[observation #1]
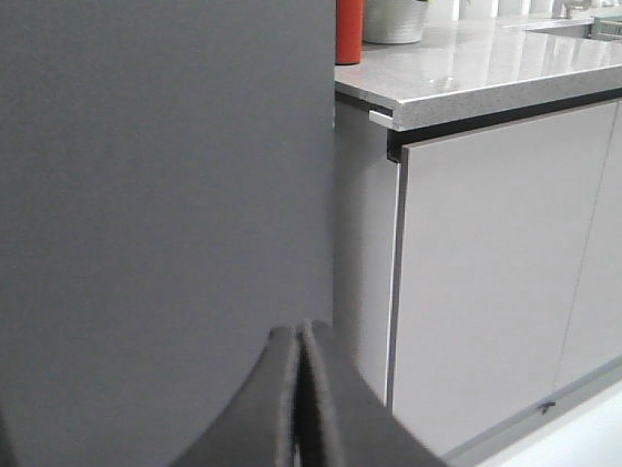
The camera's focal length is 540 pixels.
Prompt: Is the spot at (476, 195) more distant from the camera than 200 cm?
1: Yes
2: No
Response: 2

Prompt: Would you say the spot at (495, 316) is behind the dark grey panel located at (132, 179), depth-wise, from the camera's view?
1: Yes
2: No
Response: 1

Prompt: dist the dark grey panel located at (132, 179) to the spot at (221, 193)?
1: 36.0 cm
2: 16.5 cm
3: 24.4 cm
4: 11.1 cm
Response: 4

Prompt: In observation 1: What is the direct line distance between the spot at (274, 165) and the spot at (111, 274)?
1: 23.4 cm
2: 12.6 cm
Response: 1

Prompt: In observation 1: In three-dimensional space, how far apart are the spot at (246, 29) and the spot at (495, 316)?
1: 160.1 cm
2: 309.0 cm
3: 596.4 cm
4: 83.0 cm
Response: 4

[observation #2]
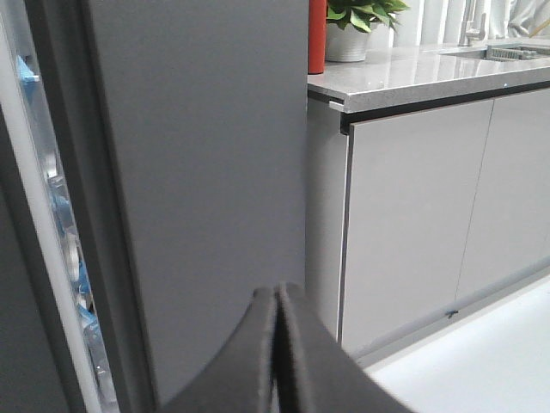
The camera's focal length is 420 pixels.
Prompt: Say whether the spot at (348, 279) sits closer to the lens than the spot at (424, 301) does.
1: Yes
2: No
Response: 1

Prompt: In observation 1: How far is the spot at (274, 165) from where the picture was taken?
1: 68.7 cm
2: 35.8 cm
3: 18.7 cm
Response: 1

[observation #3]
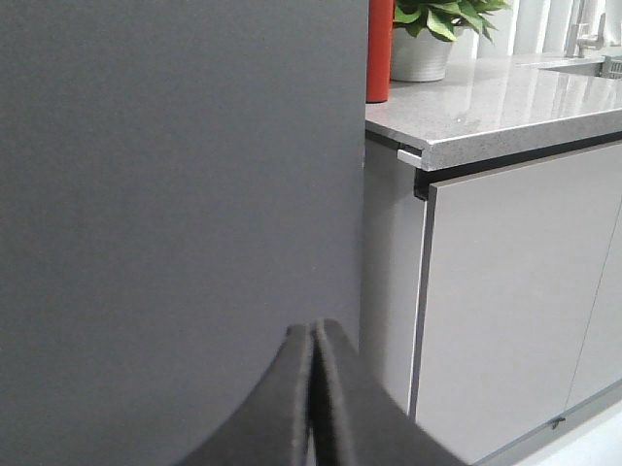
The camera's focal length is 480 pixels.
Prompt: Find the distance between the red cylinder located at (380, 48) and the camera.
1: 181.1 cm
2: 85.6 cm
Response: 2

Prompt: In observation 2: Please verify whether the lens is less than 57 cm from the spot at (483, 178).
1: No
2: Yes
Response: 1

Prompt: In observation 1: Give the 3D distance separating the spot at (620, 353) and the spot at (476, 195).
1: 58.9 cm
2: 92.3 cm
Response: 2

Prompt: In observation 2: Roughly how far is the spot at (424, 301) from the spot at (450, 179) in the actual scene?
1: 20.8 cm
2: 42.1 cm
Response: 2

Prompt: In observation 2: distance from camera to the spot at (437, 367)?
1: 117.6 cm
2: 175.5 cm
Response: 1

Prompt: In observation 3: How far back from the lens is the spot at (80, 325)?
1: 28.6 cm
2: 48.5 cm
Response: 2

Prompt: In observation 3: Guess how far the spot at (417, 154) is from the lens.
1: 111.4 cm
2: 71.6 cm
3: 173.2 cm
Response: 2

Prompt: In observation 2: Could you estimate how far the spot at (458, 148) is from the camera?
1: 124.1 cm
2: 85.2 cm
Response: 1

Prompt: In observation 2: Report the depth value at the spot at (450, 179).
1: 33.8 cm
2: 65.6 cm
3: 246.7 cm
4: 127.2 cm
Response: 4

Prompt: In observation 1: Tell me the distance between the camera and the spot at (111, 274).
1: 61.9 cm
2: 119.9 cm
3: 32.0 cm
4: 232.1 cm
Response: 1

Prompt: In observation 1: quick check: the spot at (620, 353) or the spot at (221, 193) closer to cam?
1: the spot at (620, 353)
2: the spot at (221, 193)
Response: 2

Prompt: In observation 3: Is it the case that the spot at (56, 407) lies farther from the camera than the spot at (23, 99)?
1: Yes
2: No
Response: 1

